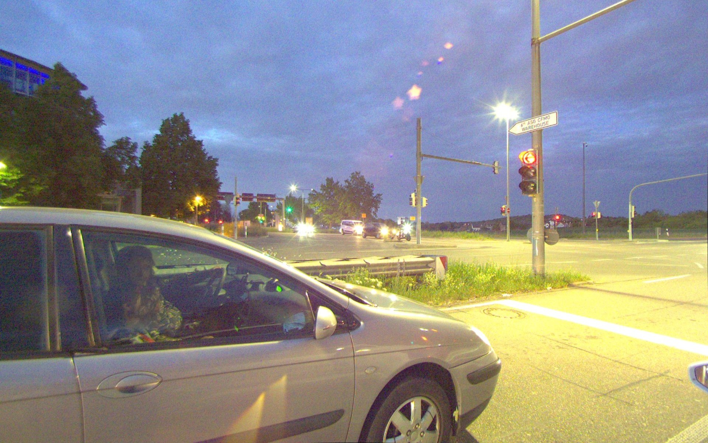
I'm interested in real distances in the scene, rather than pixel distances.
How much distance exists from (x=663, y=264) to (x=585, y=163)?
40.7 metres

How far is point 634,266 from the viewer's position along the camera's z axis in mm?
13765

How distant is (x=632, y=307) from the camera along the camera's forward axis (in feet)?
22.2

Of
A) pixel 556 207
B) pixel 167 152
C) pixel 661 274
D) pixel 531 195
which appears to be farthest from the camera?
pixel 556 207

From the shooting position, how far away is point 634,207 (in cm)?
3656

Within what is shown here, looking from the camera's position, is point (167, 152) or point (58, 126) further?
point (167, 152)

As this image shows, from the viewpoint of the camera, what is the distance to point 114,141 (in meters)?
30.2

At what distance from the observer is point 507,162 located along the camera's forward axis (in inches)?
1289

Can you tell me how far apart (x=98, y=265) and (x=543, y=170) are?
33.6 ft

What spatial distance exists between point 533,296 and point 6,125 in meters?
29.2

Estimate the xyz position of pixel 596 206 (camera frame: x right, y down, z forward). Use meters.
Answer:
(25.48, -1.85, 38.55)

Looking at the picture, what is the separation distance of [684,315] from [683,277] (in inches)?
241

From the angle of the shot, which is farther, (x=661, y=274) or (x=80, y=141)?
(x=80, y=141)

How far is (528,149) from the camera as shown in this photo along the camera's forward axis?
31.5 ft

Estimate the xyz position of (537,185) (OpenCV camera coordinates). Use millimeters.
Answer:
(4795, -981, 9620)

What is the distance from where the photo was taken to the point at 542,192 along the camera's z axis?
9.71 meters

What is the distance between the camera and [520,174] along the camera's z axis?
959 cm

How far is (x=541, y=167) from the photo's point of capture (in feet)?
31.7

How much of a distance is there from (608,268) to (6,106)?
32275 millimetres

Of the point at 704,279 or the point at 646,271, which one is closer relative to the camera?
the point at 704,279

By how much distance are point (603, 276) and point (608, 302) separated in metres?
4.27

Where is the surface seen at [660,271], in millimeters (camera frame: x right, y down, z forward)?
(10021, 1514, 11986)

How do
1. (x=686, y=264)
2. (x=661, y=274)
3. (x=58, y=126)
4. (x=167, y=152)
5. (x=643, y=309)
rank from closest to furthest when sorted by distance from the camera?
(x=643, y=309) → (x=661, y=274) → (x=686, y=264) → (x=58, y=126) → (x=167, y=152)
